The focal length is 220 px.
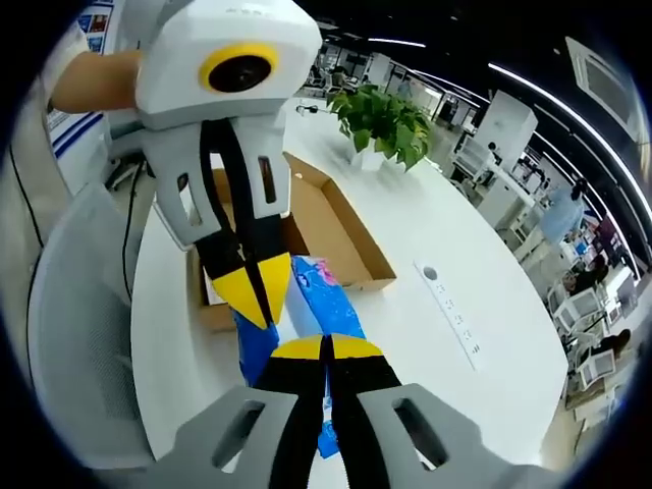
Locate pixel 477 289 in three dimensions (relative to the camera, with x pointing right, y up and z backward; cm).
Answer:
(39.5, -12.9, -45.4)

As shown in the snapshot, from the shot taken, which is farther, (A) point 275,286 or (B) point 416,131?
(B) point 416,131

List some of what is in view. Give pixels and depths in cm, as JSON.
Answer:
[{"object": "open shoe box", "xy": [328, 229], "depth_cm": 39.5}, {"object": "white bench", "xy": [428, 336], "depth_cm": 33.7}, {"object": "potted plant", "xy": [382, 120], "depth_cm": 54.3}]

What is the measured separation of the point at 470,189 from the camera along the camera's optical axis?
2.785m

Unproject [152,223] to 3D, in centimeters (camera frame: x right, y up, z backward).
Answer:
(-36.9, 3.6, -34.1)

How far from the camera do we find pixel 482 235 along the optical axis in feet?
2.150

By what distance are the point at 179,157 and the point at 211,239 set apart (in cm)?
4.4

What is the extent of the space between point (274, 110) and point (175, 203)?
6.9cm

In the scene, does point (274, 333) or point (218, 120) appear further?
point (274, 333)

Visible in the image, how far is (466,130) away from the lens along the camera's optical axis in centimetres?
413.6

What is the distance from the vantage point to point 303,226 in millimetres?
330

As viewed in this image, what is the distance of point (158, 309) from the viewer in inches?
9.66

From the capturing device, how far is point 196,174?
0.086 metres

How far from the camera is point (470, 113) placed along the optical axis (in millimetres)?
3966

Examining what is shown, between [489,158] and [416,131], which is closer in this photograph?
[416,131]

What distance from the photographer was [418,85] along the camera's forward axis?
15.065 feet

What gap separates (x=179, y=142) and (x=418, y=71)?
280.47 inches

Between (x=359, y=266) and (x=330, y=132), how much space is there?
2.542 ft
